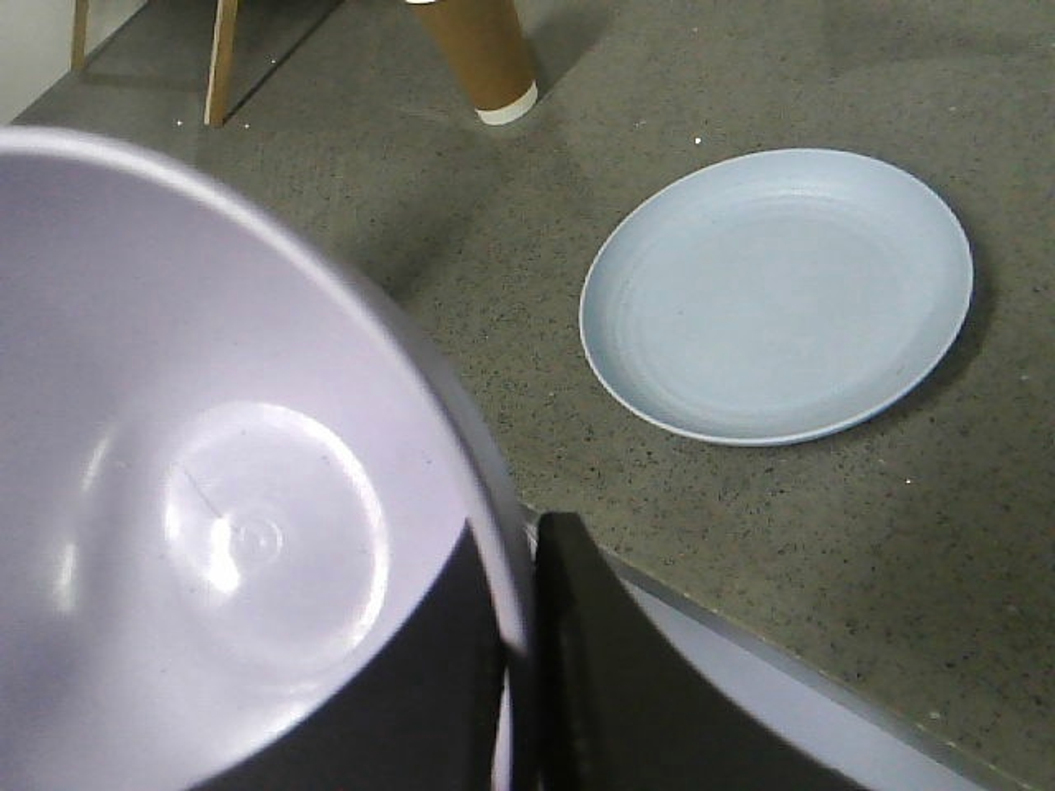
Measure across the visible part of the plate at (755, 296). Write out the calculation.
Real size ≈ 21.8 cm
Endpoints: (582, 296), (968, 296)
Size in pixels = 968 - 582 = 386 px
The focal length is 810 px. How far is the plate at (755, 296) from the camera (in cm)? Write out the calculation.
Depth = focal length * real size / size in pixels = 810 * 21.8 / 386 = 45.7 cm
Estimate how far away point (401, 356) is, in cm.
9.7
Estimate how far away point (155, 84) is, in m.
1.062
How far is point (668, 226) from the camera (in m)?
0.550
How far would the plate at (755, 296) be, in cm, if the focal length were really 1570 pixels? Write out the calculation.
Depth = focal length * real size / size in pixels = 1570 * 21.8 / 386 = 88.7 cm
